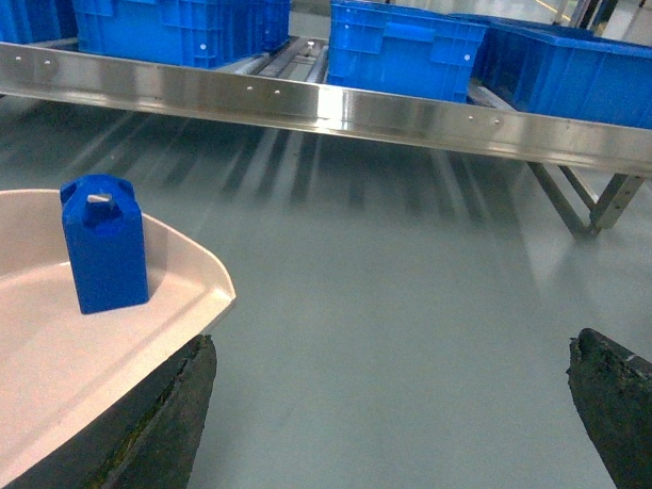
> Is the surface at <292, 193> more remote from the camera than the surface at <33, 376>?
Yes.
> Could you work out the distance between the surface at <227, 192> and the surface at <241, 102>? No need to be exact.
Roughly 419mm.
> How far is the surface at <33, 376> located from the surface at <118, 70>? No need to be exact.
Roughly 791mm.
